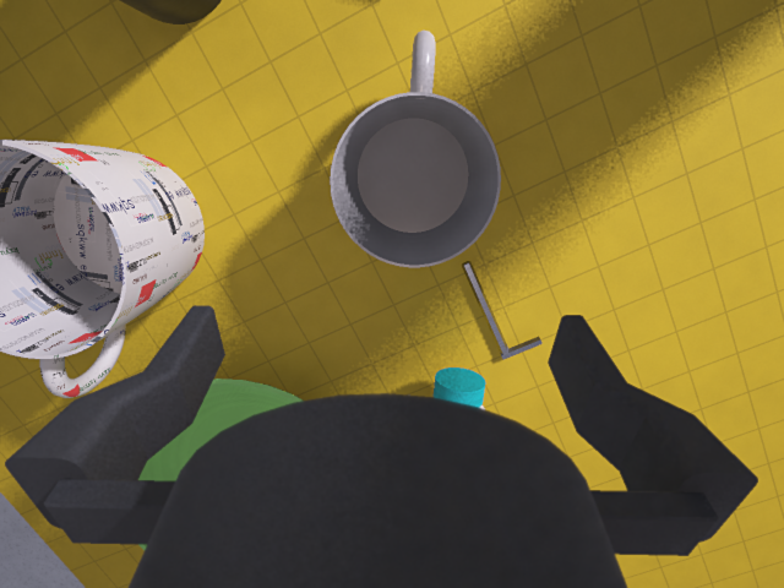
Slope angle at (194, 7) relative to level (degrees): 90
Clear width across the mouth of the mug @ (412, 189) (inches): 3
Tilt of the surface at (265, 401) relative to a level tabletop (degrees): 32
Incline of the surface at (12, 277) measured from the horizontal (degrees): 88
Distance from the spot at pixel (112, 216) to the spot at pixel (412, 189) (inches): 6
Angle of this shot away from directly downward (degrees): 18
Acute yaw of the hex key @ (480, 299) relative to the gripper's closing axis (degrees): 63
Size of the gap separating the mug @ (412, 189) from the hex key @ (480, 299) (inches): 1
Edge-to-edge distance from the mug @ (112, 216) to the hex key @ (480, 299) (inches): 6
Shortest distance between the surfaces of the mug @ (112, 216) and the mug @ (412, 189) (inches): 4
